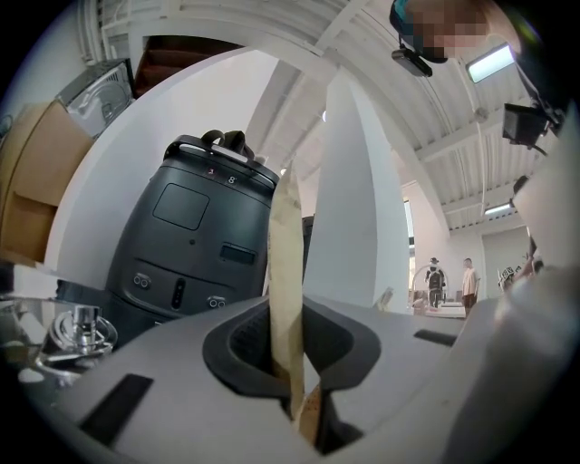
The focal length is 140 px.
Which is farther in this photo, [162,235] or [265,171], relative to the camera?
[265,171]

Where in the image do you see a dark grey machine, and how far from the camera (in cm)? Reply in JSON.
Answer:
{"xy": [195, 246], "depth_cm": 35.5}

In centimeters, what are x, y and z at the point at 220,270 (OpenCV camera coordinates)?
(-20.8, 12.1, 38.1)

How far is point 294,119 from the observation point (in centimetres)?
407.8

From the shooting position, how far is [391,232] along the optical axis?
274mm

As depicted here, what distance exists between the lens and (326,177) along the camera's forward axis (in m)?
0.490

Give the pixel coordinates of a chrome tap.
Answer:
(82, 329)

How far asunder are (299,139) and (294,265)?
19.517 ft

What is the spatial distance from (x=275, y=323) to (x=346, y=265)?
0.240m

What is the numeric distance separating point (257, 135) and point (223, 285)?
6.006m

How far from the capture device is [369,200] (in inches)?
10.99

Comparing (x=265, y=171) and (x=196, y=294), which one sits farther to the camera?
(x=265, y=171)

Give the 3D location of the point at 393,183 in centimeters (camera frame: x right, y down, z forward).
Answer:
(32.4, -14.7, 35.3)

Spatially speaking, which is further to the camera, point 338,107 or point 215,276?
point 338,107

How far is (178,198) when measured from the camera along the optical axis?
1.153 ft

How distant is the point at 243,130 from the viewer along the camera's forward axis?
84.18 inches

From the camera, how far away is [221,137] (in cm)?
35.6

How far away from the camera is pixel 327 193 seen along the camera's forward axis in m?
0.450

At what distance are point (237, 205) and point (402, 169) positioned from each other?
5.760 metres
